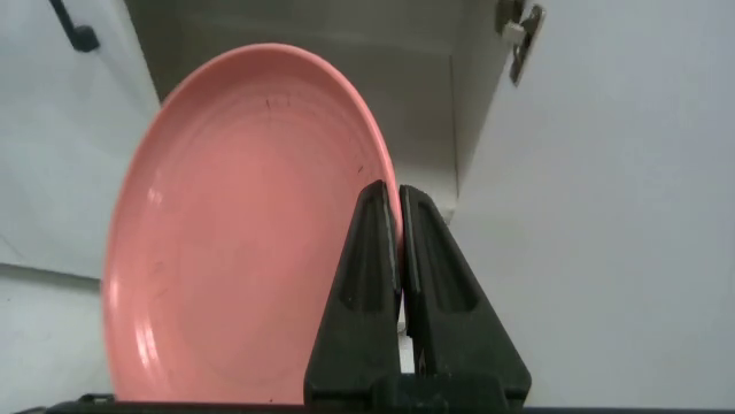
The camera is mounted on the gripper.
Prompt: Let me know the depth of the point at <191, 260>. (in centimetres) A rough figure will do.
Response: 19

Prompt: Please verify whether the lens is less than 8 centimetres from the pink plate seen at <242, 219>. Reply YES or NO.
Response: NO

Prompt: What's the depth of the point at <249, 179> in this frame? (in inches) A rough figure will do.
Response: 7

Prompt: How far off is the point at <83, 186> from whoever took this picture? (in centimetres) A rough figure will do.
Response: 52

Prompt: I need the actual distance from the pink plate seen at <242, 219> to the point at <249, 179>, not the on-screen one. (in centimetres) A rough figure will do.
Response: 2

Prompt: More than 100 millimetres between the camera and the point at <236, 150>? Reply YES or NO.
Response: YES

